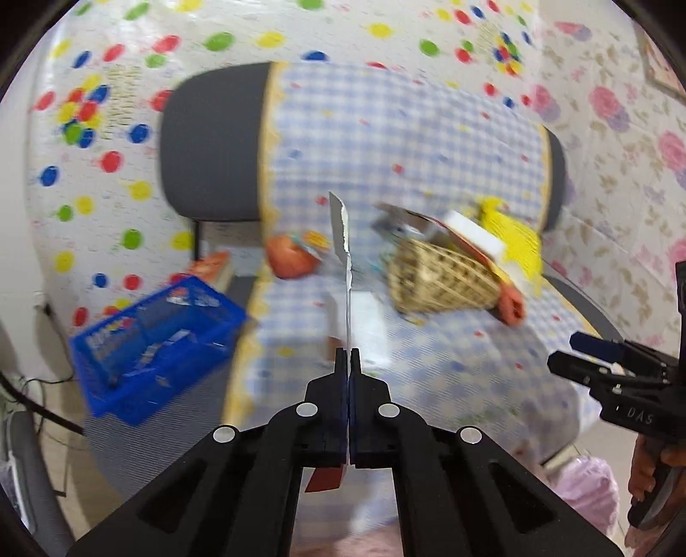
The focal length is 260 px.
Give me the direct distance from the point at x=238, y=118 to the point at x=142, y=327. Answer in cm. No need to be exact. Answer in a sentence.
The Euclidean distance from the point at x=238, y=118 to the point at x=142, y=327 measures 32 cm.
Give a pixel on a blue crate, and its distance along the optical axis in cm.
x=154, y=347, 23 cm
